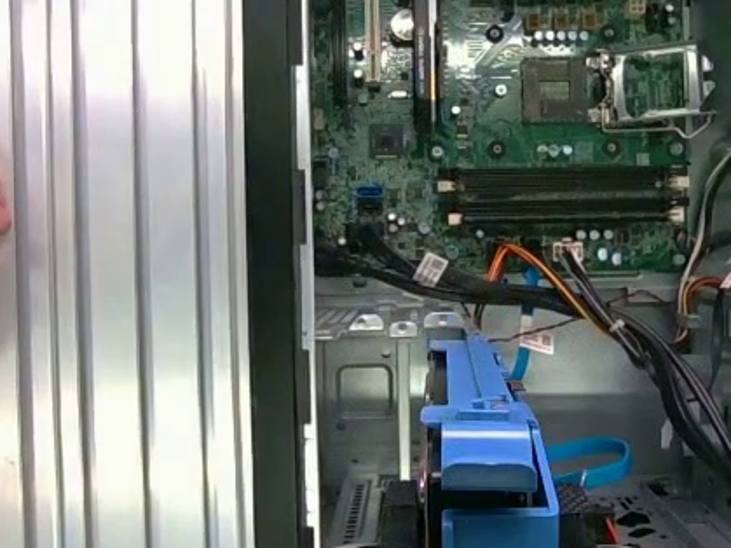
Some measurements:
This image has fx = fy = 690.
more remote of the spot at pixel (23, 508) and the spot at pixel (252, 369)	spot at pixel (23, 508)
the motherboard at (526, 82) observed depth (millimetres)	435
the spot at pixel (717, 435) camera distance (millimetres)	342
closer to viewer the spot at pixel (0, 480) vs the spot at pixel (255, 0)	spot at pixel (255, 0)
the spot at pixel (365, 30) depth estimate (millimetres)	433
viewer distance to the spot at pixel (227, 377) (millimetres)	477
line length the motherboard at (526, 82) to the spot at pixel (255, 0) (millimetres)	209
